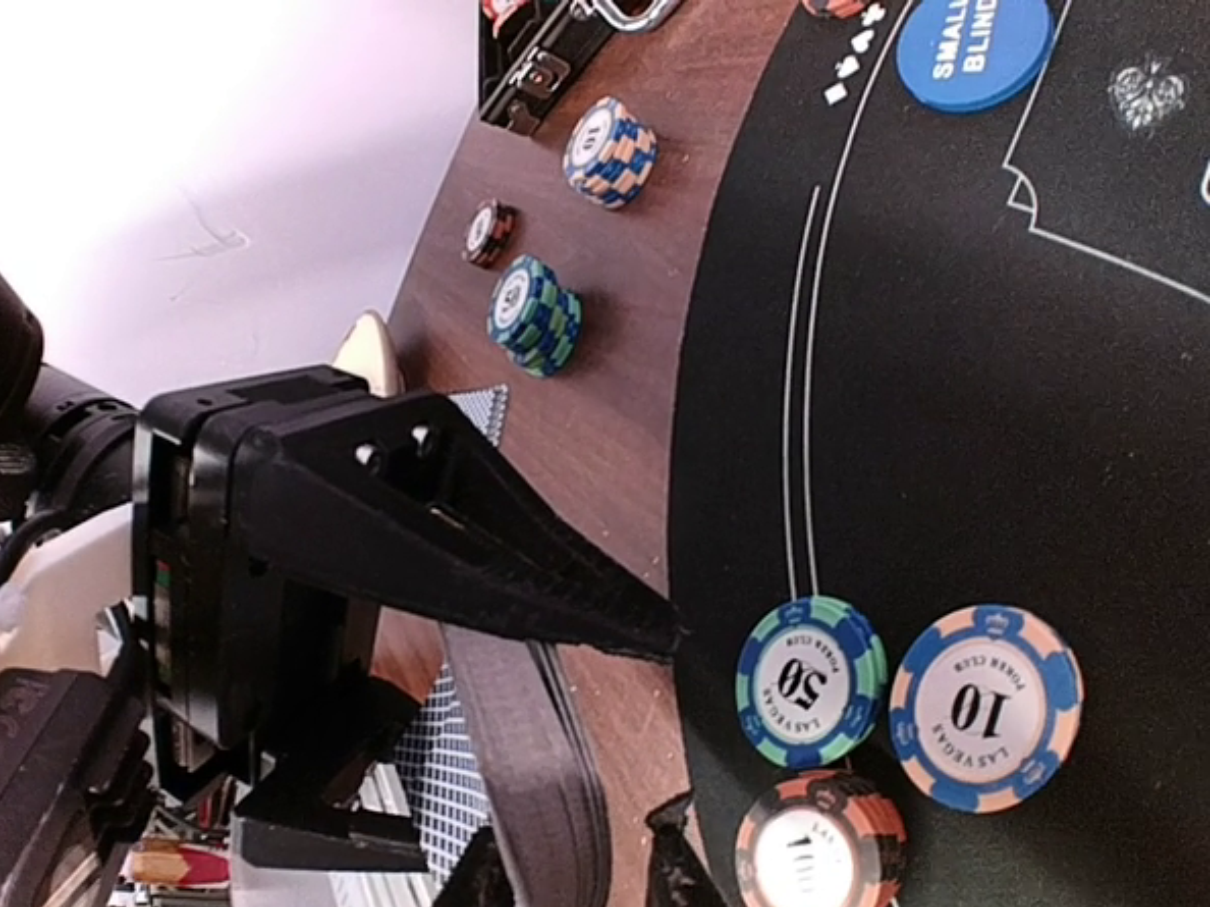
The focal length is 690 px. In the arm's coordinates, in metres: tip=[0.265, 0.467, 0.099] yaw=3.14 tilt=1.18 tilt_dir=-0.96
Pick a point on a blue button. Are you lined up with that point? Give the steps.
Blue button: at (968, 51)
Spot straight below the gripper: (833, 817)
Offset right in the picture: about 0.088 m
Offset up in the picture: about 0.169 m
Picture right, in the arm's axes = (cos(yaw), sin(yaw)) = (cos(3.14), sin(3.14)) = (-1.000, 0.002)
Picture up, in the arm's axes = (-sin(yaw), cos(yaw)) = (-0.002, -1.000)
Move = offset right * picture right + offset up * picture up = 0.088 * (-1.000, 0.002) + 0.169 * (-0.002, -1.000) = (-0.088, -0.169) m
Goal = tip + move = (0.265, 0.467) + (-0.088, -0.169) = (0.177, 0.298) m
Distance to move = sqrt((-0.088)^2 + (-0.169)^2) = 0.191 m
Lined up (within 0.02 m)? 0.191 >= 0.02, so no
